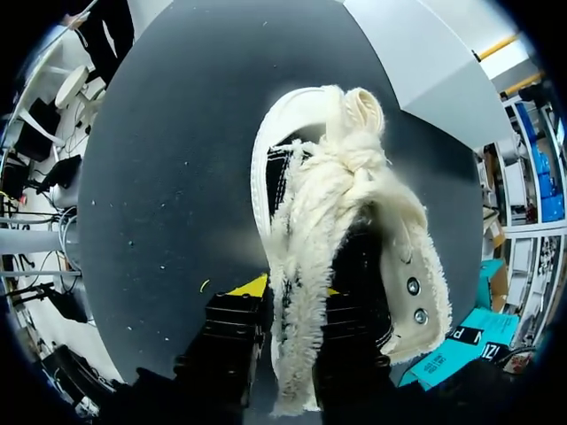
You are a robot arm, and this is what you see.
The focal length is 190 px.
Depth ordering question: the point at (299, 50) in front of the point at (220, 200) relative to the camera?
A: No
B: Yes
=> A
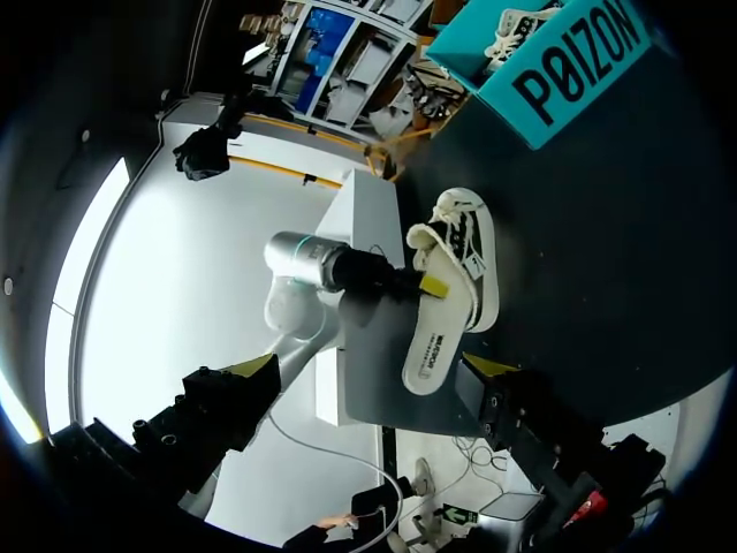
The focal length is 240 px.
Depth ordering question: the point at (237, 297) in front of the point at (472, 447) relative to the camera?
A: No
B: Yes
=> A
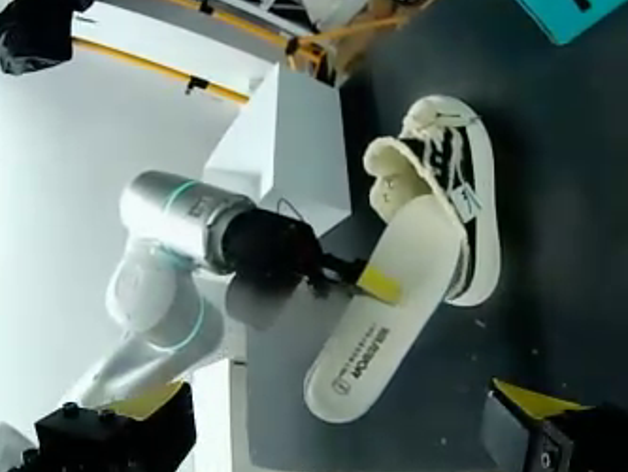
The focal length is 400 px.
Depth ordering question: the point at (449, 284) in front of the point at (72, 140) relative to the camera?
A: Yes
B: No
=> A
